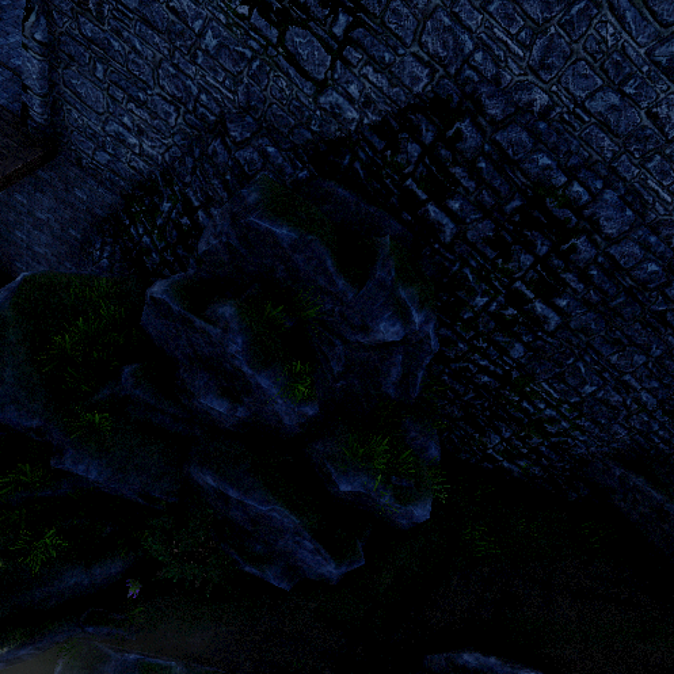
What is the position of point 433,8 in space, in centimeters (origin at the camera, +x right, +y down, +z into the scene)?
(141, -479, 665)

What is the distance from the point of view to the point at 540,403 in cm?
1041

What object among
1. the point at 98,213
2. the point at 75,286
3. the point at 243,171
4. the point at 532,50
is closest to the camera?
the point at 532,50

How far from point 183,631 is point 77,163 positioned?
37.0ft

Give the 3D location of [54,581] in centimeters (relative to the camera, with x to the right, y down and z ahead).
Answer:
(-587, 510, 872)

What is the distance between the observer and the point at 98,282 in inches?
382

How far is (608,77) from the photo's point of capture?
6.62m

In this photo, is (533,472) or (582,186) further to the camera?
(533,472)

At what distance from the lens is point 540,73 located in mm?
6812

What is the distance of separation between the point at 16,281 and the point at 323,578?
9.48 metres

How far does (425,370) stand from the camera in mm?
9880

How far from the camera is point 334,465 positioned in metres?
8.91

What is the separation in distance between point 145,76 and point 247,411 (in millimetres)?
6710

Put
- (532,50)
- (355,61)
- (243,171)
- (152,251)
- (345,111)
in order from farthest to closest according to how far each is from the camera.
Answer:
(152,251), (243,171), (345,111), (355,61), (532,50)

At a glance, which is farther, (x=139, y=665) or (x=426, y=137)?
(x=139, y=665)

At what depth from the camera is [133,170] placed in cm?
1016

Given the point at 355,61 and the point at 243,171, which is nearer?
the point at 355,61

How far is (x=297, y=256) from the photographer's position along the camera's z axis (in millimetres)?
7432

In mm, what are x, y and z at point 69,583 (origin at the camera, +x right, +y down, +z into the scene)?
(-5654, 5241, 8865)

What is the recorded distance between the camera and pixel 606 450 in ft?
35.4

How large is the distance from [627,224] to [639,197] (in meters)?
0.46

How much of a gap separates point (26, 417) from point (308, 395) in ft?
19.1

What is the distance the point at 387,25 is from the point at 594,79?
3.21 meters
